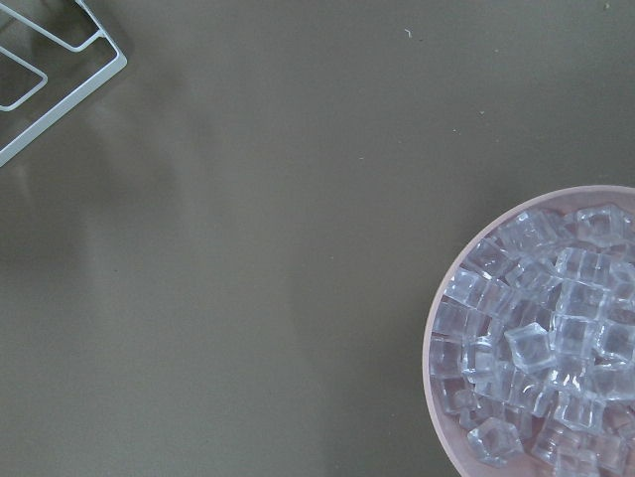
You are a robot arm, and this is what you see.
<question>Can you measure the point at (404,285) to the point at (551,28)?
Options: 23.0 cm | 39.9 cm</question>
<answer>23.0 cm</answer>
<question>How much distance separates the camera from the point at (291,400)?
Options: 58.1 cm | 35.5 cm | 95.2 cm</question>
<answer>35.5 cm</answer>
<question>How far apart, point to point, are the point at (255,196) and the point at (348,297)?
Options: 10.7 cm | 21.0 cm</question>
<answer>10.7 cm</answer>
